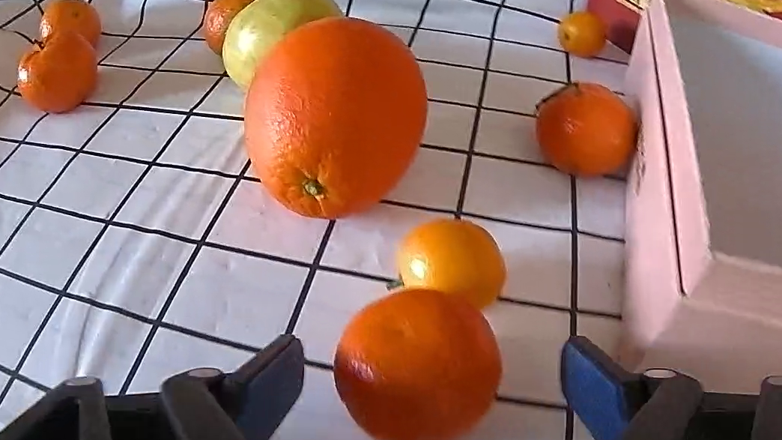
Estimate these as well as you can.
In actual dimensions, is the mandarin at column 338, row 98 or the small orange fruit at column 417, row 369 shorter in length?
the small orange fruit
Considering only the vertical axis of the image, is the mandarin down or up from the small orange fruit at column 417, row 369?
up
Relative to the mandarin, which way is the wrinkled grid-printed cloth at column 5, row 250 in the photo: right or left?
left
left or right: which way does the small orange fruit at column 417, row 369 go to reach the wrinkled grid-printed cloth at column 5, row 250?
left
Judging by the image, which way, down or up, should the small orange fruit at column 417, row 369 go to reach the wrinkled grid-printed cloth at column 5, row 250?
up
